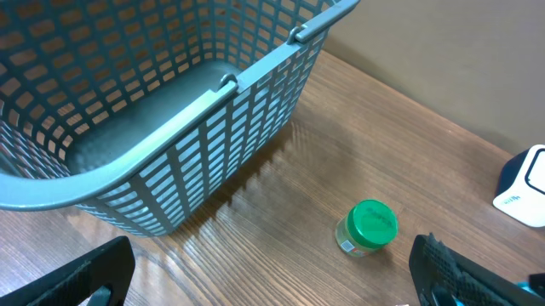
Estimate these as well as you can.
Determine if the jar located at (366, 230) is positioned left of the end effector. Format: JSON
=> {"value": false}
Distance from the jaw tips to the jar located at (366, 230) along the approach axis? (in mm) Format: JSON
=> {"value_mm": 222}
